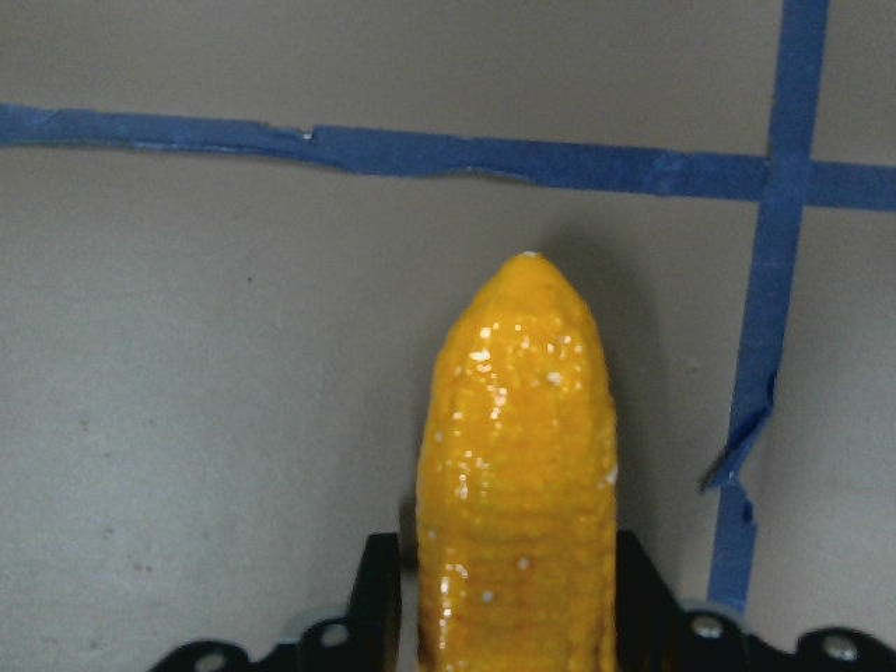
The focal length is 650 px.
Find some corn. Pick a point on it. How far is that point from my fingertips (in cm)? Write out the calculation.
Where the fingertips would meet: pixel (500, 574), depth ≈ 16.0 cm
Corn: pixel (518, 454), depth ≈ 12.2 cm
Forward = object depth - fingertip depth = 12.2 - 16.0 = -3.8 cm
Right of the fingertips ≈ 0.1 cm
Down from the fingertips ≈ -3.7 cm
Total distance = sqrt(forward^2 + right^2 + down^2) = sqrt((-3.8)^2 + 0.1^2 + (-3.7)^2) = 5.3 cm
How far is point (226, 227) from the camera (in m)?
0.146
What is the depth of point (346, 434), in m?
0.152
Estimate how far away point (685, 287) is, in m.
0.147
